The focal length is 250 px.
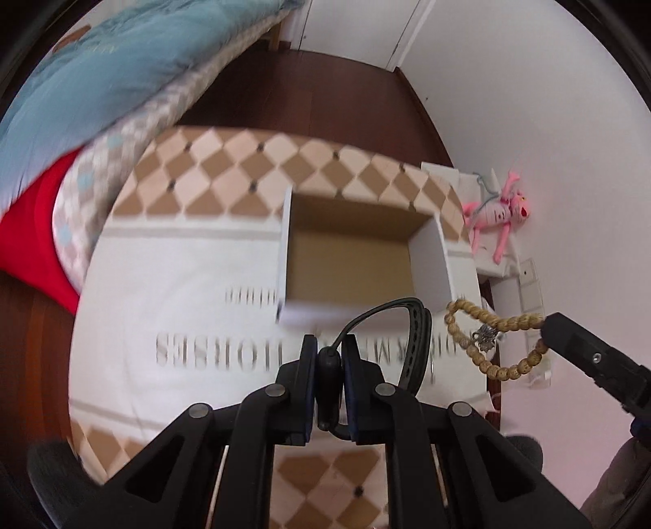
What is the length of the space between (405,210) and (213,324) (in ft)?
0.821

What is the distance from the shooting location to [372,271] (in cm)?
30.8

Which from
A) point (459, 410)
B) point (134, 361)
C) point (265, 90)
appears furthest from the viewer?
point (265, 90)

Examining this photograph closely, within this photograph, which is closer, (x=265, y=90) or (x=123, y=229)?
(x=123, y=229)

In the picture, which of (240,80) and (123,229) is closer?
(123,229)

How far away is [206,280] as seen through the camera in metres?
0.256

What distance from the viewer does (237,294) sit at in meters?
0.259

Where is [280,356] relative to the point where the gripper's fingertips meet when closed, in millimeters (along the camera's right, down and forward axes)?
(-48, 48, 117)

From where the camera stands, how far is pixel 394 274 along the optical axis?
315 millimetres

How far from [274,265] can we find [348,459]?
0.237m

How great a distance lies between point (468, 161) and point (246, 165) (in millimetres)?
1088

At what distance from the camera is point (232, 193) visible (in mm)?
302

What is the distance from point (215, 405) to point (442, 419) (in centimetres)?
22.6

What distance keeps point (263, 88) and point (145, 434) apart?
1.566 meters

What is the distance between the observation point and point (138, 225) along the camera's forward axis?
0.252 meters

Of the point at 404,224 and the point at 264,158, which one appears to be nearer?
the point at 404,224

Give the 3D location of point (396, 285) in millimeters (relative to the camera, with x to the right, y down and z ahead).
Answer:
(88, 11, 309)

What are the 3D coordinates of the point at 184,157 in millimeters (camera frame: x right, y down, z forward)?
(-217, -182, 304)

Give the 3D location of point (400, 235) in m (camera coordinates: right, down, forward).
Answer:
(0.099, -0.056, 0.324)

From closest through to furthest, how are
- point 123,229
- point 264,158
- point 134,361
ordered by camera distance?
1. point 134,361
2. point 123,229
3. point 264,158

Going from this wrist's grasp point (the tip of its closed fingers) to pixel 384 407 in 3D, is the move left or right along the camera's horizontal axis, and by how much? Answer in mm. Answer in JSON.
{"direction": "right", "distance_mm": 19}

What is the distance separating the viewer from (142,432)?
0.569ft

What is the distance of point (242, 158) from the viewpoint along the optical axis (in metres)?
0.327

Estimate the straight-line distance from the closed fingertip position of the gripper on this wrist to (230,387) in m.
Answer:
0.155

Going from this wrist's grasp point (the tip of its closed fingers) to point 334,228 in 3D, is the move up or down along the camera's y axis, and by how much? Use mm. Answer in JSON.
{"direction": "up", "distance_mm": 96}

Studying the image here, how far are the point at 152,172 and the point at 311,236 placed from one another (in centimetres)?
26.5

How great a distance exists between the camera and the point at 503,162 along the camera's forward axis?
74.3 cm
